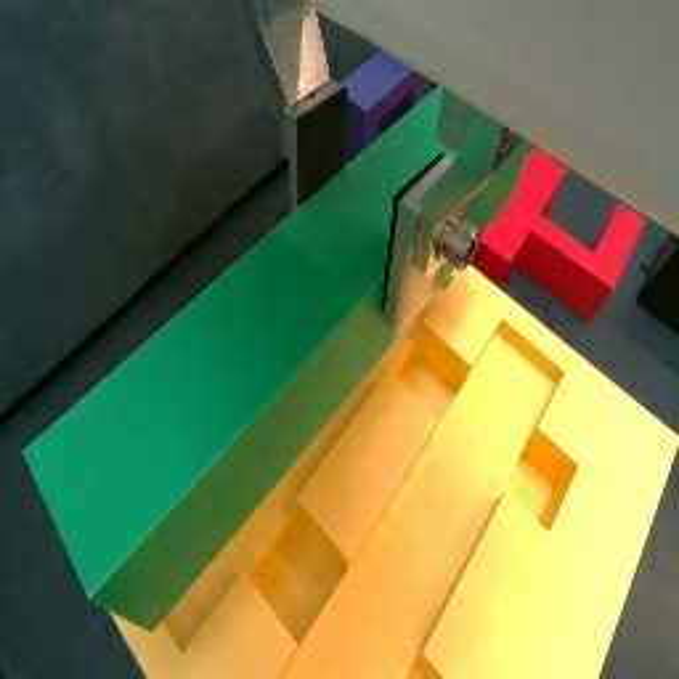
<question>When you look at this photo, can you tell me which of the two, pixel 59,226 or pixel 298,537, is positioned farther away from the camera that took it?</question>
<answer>pixel 59,226</answer>
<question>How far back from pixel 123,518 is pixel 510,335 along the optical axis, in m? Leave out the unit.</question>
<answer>0.148</answer>
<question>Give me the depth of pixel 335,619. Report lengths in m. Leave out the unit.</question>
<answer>0.183</answer>
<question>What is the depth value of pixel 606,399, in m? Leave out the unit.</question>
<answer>0.221</answer>
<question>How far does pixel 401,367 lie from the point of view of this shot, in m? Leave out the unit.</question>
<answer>0.248</answer>
